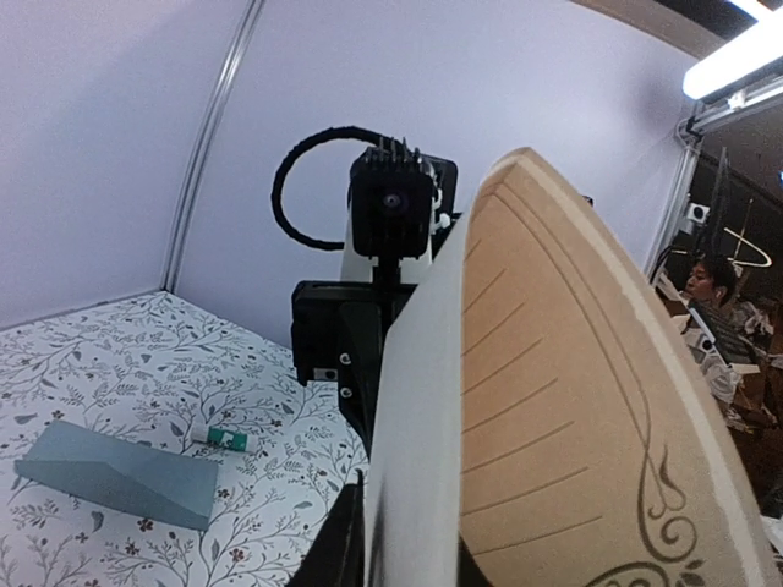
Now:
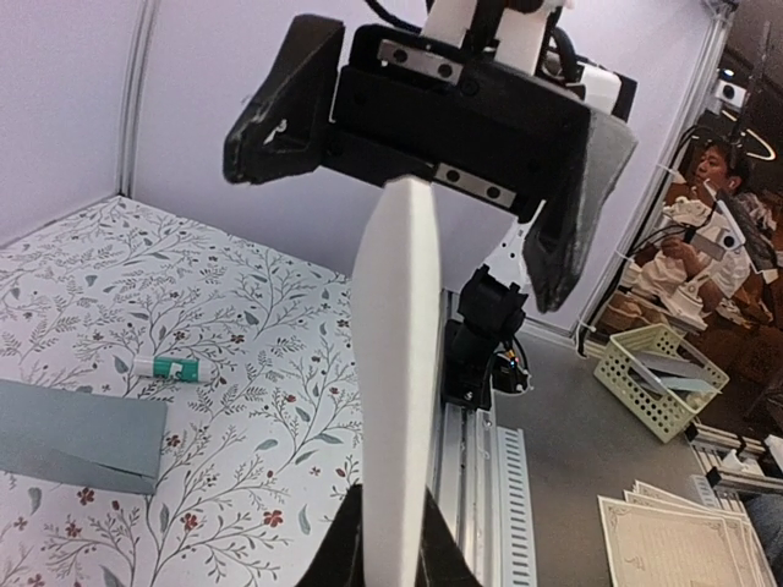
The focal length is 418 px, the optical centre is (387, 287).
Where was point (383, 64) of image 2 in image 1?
moved
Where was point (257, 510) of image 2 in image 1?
[295, 552]
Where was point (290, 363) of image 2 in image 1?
[321, 447]
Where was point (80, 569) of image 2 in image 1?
[136, 580]
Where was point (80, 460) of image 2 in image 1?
[140, 497]
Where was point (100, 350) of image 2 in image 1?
[158, 415]
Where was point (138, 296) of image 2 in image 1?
[189, 378]
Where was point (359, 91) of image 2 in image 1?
moved
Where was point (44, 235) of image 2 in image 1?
[100, 312]
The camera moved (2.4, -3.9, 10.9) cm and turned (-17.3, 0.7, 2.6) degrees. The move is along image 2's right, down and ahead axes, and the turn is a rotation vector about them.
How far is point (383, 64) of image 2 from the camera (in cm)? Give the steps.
In image 1: it moved, so can't triangulate
Depth ~ 15.9 cm
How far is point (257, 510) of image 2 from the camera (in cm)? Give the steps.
In image 1: (295, 552)
Lens distortion: too large to triangulate
Depth ~ 31.9 cm
